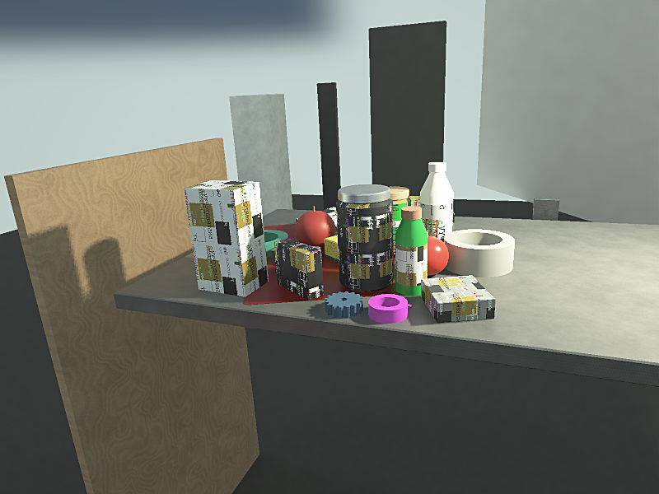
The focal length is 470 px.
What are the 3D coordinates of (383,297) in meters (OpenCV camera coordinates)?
(0.075, 0.071, 0.662)

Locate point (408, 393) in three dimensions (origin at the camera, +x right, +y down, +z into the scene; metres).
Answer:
(0.322, 0.595, 1.916)

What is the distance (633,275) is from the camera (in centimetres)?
74.0

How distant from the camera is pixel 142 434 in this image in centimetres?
108.6

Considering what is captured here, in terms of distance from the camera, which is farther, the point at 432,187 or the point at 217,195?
the point at 432,187

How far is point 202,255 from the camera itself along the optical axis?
744 millimetres

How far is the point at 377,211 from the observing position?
2.246 ft

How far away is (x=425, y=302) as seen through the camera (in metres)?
0.68

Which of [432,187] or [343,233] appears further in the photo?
[432,187]

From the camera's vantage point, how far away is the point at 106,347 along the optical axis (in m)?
0.97

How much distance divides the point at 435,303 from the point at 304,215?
37.8 cm

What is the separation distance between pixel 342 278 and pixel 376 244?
83mm

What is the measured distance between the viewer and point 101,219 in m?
0.94

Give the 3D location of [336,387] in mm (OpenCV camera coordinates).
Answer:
(29, 589, 1983)

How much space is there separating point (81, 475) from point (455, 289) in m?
1.54

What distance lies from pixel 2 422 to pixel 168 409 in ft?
3.85

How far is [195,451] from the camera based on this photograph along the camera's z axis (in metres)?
1.28

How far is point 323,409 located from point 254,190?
133.6cm

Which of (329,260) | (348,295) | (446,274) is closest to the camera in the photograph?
(348,295)

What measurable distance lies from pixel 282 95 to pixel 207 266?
1.84 metres

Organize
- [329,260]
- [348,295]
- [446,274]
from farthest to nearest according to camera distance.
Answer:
[329,260]
[446,274]
[348,295]

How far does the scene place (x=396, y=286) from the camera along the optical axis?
0.72 m

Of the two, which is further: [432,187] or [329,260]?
[329,260]
